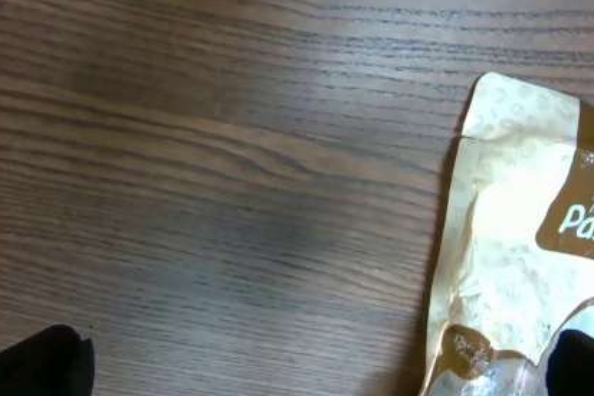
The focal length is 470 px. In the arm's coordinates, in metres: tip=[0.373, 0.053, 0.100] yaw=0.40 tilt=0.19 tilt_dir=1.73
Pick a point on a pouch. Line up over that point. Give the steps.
Pouch: at (581, 287)
Spot straight below the gripper: (293, 200)
Gap right in the image: about 0.125 m
Gap up in the image: about -0.035 m
Image right, in the arm's axes = (cos(yaw), sin(yaw)) = (cos(0.40), sin(0.40)) = (0.921, 0.389)
Image up, in the arm's axes = (-sin(yaw), cos(yaw)) = (-0.389, 0.921)
Move = gap right * image right + gap up * image up = 0.125 * (0.921, 0.389) + (-0.035) * (-0.389, 0.921) = (0.129, 0.016) m
Target = tip + move = (0.373, 0.053) + (0.129, 0.016) = (0.502, 0.069) m
Distance to move = sqrt(0.129^2 + 0.016^2) = 0.130 m
Lined up before the move (within 0.02 m)? 0.130 >= 0.02, so no
